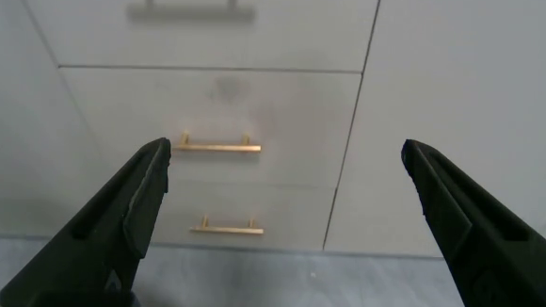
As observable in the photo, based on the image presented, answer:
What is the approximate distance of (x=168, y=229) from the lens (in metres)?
0.722

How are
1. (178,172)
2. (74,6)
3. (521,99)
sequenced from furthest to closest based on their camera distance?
1. (178,172)
2. (521,99)
3. (74,6)

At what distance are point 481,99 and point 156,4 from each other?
1.481ft

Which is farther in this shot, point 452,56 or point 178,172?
point 178,172

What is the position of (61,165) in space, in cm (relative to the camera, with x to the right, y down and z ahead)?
(-38.9, 2.2, 55.7)

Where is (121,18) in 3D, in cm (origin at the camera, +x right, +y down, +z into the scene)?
(-17.9, -16.0, 36.1)

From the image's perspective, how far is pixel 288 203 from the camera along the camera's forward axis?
63.4 centimetres

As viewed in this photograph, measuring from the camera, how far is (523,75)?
420 mm

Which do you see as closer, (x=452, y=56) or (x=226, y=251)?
(x=452, y=56)

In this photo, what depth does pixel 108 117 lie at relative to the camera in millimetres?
469

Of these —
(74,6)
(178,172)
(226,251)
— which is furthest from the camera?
(226,251)

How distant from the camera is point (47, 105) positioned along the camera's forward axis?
0.458 m

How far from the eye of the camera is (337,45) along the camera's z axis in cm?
38.9

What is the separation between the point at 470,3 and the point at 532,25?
8.8 cm

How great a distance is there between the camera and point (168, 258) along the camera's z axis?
0.781m

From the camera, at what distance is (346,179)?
1.894 feet

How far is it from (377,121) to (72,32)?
43.1 cm

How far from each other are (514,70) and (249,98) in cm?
35.4

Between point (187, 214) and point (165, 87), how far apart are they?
331mm

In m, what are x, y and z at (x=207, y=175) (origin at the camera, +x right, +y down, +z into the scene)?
(-0.122, 0.041, 0.570)

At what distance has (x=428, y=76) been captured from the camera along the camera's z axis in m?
0.421

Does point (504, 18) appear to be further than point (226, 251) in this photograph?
No

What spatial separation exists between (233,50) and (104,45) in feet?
0.534
